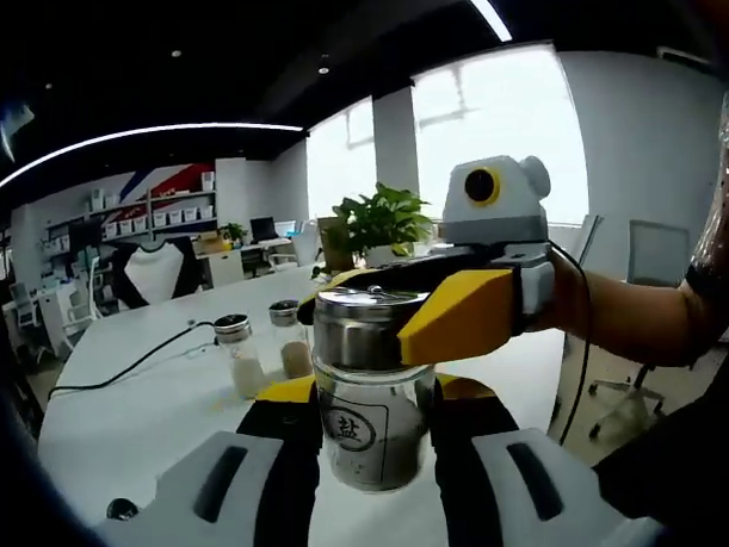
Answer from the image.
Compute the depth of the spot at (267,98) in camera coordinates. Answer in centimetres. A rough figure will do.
274 cm
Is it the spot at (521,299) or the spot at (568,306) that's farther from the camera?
the spot at (568,306)
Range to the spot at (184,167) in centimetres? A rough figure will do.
372 cm
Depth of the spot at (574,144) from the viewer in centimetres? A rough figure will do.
133 cm
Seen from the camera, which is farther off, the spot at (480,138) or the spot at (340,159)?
the spot at (340,159)
